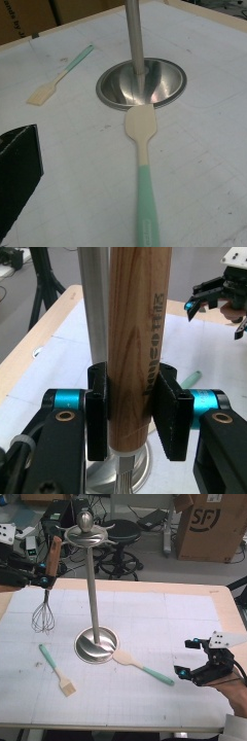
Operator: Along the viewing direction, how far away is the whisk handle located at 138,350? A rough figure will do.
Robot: around 8 centimetres
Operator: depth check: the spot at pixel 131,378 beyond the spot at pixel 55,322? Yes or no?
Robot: no
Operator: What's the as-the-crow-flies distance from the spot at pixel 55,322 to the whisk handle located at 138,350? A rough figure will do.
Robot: around 62 centimetres
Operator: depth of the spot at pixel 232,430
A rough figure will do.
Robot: around 6 centimetres
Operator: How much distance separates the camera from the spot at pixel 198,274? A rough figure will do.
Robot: around 206 centimetres
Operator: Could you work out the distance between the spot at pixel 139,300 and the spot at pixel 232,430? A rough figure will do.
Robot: around 5 centimetres
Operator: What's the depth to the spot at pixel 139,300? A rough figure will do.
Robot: around 8 centimetres
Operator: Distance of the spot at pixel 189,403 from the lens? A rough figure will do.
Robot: around 8 centimetres
